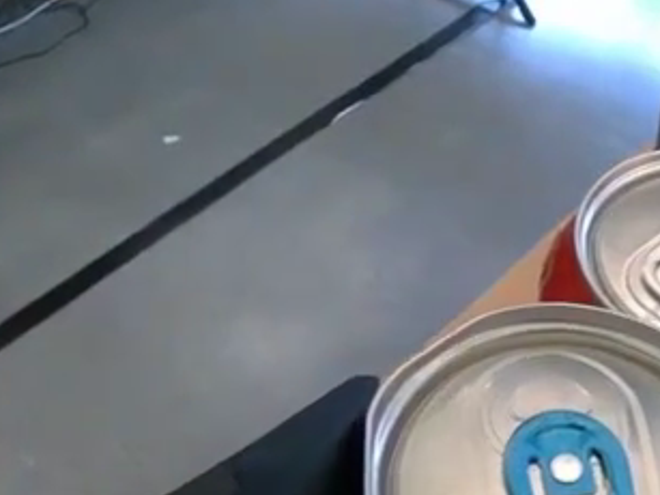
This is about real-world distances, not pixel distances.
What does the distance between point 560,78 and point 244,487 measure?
214.7cm

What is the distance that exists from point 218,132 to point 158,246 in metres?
0.44

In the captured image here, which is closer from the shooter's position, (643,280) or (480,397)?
(480,397)

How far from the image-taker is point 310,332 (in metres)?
1.55

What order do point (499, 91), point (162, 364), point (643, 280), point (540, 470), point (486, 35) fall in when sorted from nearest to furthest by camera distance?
point (540, 470), point (643, 280), point (162, 364), point (499, 91), point (486, 35)

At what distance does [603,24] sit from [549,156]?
69.6 centimetres

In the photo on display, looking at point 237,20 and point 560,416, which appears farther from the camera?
point 237,20

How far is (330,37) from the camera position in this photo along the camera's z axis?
7.746ft

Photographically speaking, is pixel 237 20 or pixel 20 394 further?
pixel 237 20

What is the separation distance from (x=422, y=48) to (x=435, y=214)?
0.76 metres

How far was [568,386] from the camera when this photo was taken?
88 millimetres

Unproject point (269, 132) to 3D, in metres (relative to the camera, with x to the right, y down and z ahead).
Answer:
(-0.157, -0.324, 2.065)

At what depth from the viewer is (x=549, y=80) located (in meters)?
2.04

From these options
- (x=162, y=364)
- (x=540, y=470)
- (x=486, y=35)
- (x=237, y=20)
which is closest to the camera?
(x=540, y=470)

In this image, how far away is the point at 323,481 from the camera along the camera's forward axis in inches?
2.99

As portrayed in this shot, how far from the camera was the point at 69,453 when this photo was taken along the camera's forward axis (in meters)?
1.47

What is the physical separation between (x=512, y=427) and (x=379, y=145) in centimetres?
189.4

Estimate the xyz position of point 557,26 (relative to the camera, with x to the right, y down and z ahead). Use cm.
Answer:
(74.8, -72.5, 221.9)

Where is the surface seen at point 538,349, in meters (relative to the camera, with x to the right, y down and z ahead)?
(0.029, 0.014, 0.093)

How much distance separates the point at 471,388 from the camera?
0.09m

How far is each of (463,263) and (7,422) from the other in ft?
3.32

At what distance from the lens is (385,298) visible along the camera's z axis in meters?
1.58

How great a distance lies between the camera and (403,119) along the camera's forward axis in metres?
2.01
